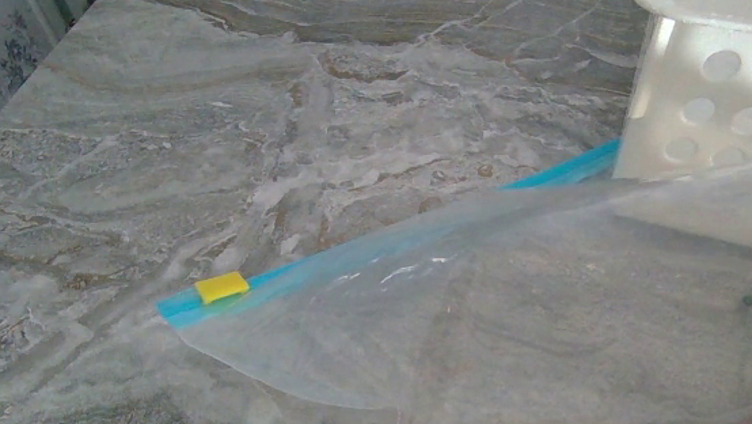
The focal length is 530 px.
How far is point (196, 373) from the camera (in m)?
0.18
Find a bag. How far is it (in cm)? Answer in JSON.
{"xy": [542, 374], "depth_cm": 17.5}
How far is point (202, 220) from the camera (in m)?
0.23
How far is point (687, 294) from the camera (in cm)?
19.2
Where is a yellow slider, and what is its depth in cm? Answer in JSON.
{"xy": [221, 287], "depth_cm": 20.3}
